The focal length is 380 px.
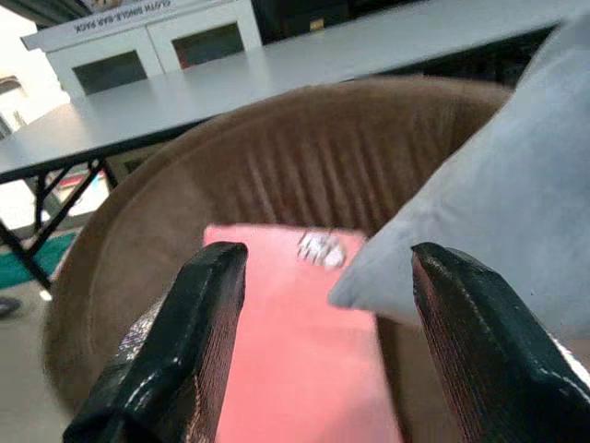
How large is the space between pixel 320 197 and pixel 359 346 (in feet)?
0.895

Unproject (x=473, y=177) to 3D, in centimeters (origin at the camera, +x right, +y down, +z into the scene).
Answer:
(11.4, -2.9, 24.7)

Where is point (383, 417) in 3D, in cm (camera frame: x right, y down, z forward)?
(9.5, 22.4, 43.1)

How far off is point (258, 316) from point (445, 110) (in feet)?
1.434

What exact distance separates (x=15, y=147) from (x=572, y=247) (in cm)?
114.7

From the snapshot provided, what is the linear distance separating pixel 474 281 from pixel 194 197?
0.597 meters

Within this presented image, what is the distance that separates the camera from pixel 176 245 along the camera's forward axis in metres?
0.600

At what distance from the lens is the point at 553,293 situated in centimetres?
21.8

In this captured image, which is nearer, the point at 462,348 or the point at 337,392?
the point at 462,348

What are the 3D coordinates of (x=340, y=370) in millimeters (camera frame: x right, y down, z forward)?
(48, 174, 442)

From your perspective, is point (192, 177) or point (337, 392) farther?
point (192, 177)

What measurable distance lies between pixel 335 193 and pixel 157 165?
0.312 metres

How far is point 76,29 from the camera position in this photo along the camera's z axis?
121.5cm

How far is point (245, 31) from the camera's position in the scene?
1.272m

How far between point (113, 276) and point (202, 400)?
1.749 ft

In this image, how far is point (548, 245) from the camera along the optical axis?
0.220 meters

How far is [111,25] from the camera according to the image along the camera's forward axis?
48.10 inches

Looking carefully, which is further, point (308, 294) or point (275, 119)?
point (275, 119)

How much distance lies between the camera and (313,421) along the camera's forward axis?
402 millimetres

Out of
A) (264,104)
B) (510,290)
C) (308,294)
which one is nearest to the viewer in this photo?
(510,290)

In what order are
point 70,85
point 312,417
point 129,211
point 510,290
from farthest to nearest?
point 70,85
point 129,211
point 312,417
point 510,290

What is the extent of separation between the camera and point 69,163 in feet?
2.535

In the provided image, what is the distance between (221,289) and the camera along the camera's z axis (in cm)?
7.5
